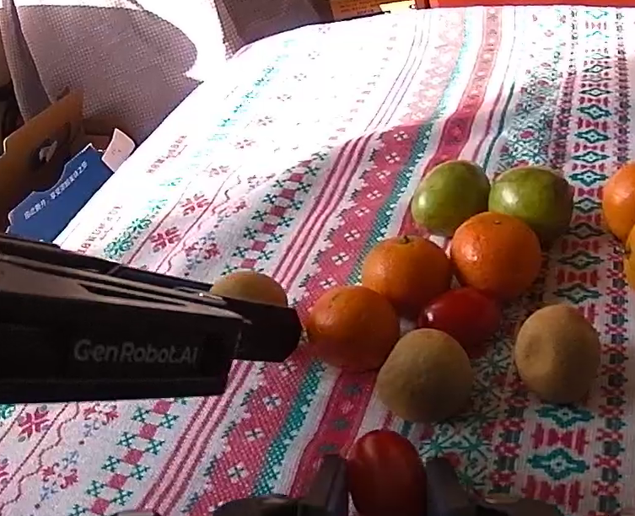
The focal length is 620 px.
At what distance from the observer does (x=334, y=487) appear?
111 mm

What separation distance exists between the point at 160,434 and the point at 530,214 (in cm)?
15.5

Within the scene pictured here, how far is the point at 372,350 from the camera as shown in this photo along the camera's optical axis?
197 millimetres

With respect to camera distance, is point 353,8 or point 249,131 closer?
point 249,131

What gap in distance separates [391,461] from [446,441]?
0.05 meters

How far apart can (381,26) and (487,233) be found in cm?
27.1

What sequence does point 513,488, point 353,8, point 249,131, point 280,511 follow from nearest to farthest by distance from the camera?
point 280,511 < point 513,488 < point 249,131 < point 353,8

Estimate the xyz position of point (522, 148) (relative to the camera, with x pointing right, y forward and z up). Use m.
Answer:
(0.095, 0.282, 0.053)

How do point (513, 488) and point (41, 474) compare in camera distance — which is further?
point (41, 474)

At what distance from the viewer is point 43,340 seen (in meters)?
0.10

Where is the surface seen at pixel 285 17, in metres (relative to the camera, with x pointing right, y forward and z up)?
(-0.037, 0.626, 0.253)

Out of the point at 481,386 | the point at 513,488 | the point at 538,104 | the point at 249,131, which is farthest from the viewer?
the point at 249,131

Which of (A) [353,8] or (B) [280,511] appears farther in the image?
(A) [353,8]

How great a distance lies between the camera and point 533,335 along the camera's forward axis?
0.17 m

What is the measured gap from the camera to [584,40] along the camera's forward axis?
362 mm

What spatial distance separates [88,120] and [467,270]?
568 mm

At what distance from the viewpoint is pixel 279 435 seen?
0.650ft

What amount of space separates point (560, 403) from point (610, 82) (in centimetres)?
21.0

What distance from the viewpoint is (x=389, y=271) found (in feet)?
0.70

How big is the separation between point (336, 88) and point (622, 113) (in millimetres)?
180

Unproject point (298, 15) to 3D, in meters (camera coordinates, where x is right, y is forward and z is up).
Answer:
(-0.024, 0.628, 0.255)

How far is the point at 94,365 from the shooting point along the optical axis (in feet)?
0.37

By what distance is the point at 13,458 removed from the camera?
217 millimetres
